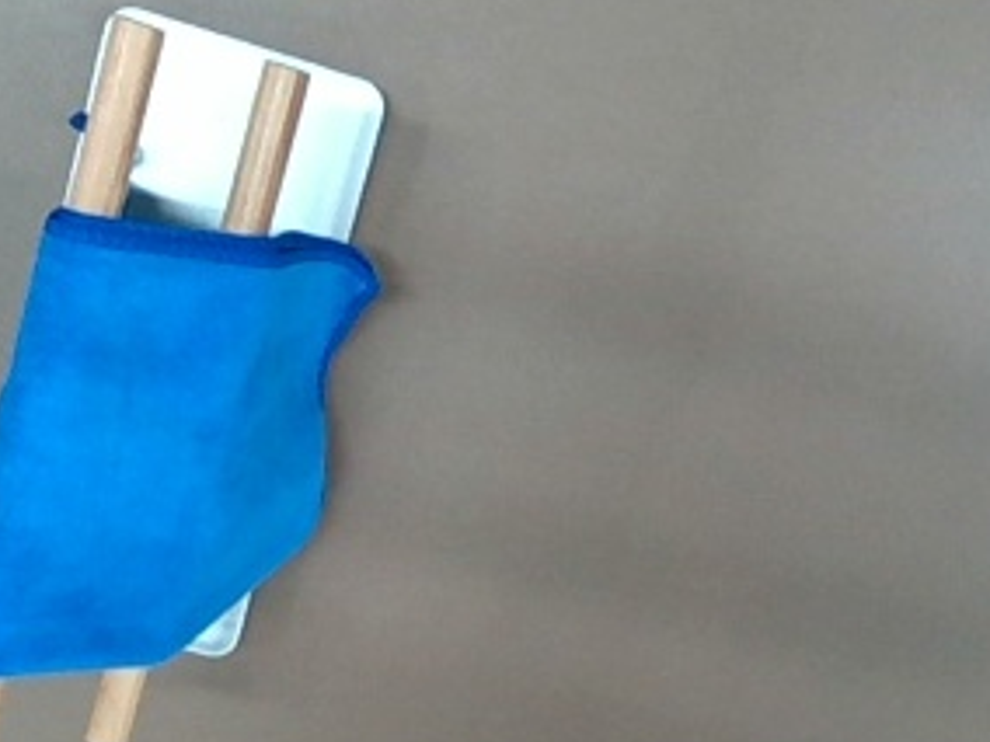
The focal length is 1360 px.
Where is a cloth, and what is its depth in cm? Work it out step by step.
Position in the image: (158, 419)
Opposite edges: (103, 666), (216, 235)
Size in the image = √((216 − 103)² + (666 − 235)²) = 446 px
True size ≈ 14.7 cm
Distance from the camera = focal length × true size ÷ size in the image = 1360 × 14.7 ÷ 446 = 44.8 cm
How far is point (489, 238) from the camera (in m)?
0.541
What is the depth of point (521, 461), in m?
0.565
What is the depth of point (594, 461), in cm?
56.7
